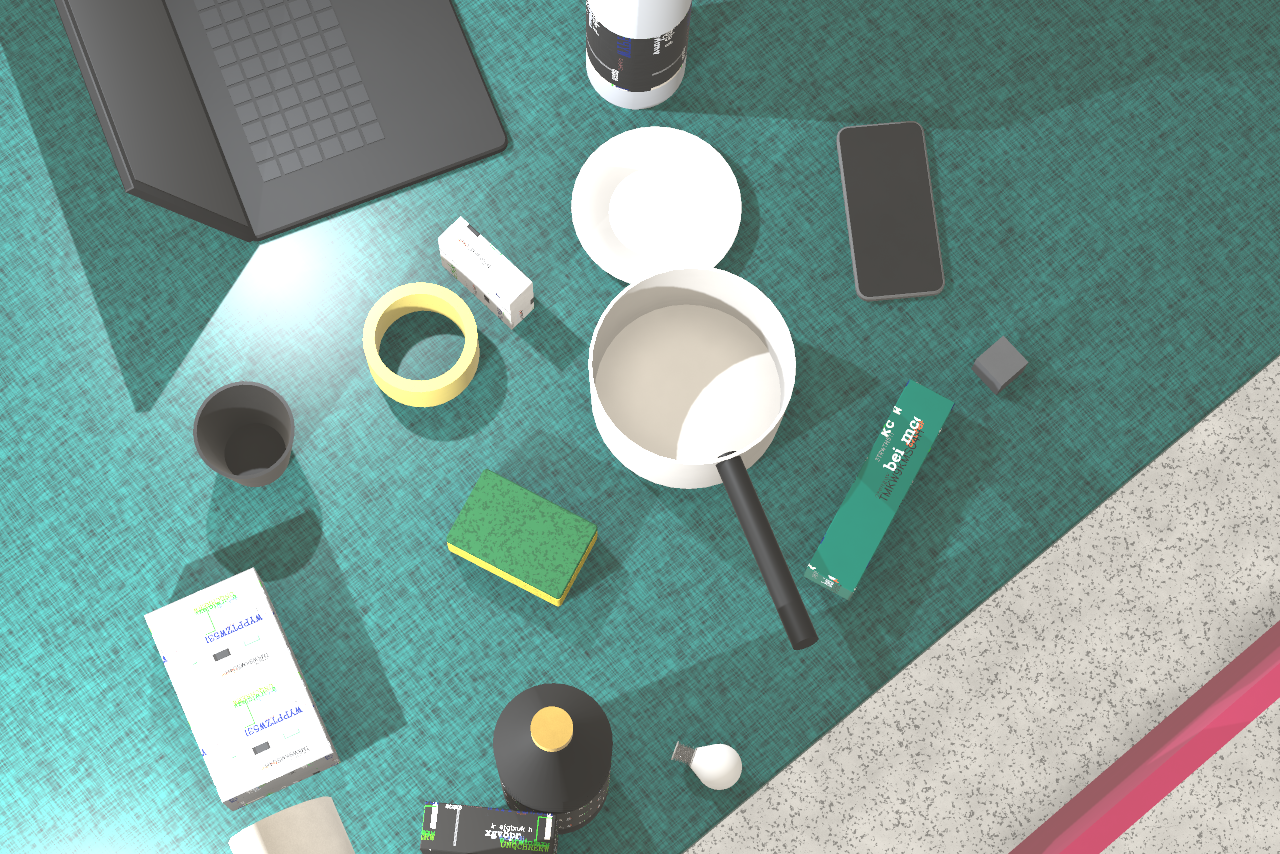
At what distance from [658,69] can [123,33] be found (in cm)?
44.7

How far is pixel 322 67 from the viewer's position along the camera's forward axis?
225.9 cm

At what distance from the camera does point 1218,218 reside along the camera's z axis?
225.7cm

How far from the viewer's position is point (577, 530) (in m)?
2.133

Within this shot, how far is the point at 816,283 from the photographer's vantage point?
7.327 ft

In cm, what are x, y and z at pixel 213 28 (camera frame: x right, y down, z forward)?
(-37.4, -35.0, 226.7)

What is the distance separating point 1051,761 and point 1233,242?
2.436 feet

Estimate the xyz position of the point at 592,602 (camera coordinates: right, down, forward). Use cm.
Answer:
(-4.0, 14.7, 215.8)

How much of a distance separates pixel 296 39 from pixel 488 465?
41.8 cm

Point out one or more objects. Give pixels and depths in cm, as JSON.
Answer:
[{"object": "bulb", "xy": [712, 764], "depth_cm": 209.0}, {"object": "phone", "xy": [890, 211], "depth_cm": 224.3}]

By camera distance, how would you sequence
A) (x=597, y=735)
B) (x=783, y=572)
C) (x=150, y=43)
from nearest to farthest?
(x=597, y=735) → (x=783, y=572) → (x=150, y=43)

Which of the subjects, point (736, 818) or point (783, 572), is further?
point (736, 818)

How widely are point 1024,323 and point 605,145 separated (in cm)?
39.3

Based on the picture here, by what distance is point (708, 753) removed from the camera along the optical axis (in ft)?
6.877

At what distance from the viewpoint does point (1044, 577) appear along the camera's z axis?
282.7 cm

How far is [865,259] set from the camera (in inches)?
87.84

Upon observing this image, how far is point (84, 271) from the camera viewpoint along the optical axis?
2.221 m

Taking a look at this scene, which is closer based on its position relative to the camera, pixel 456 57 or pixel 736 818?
pixel 456 57
